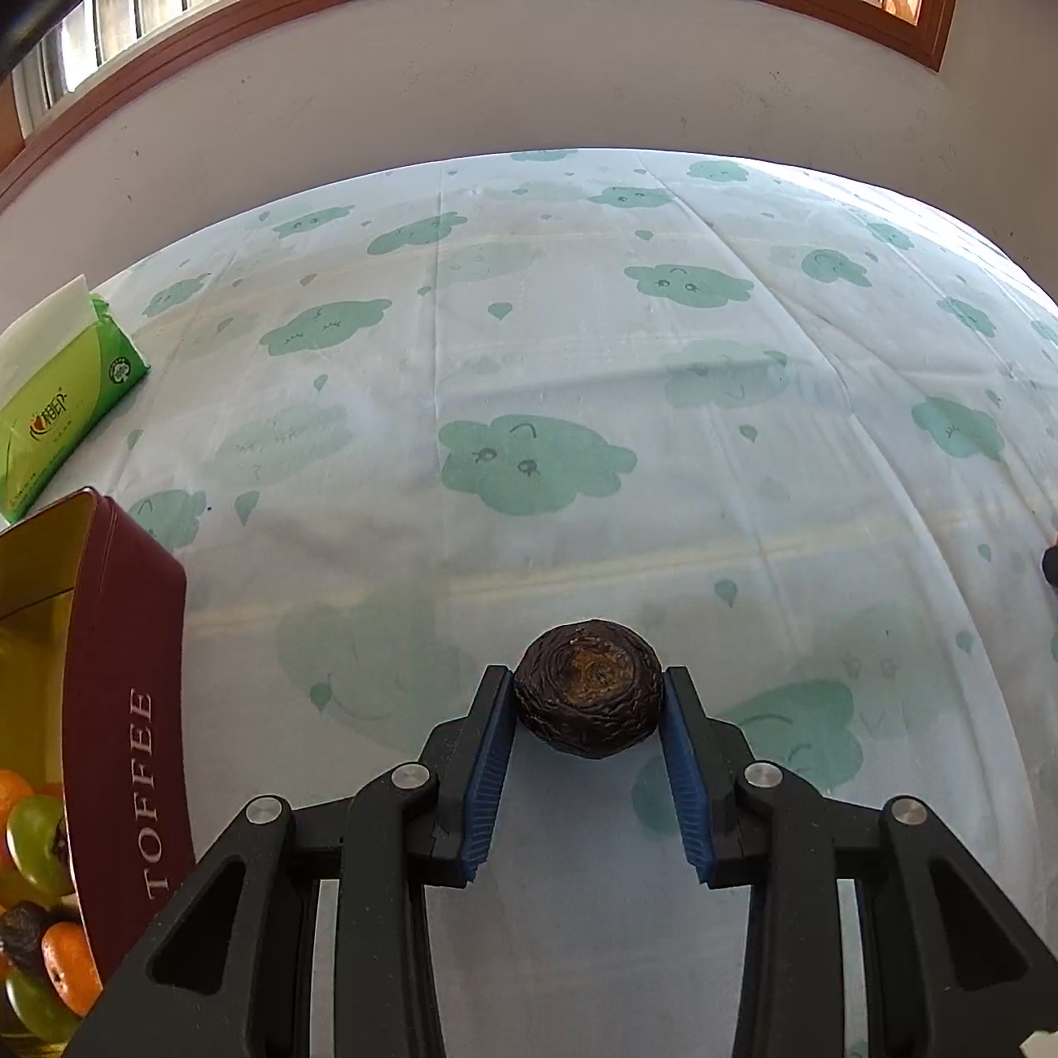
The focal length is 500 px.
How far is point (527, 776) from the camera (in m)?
0.119
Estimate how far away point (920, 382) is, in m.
0.207
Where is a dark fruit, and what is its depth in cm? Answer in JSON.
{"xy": [588, 684], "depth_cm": 10.5}
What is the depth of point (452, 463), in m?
0.166
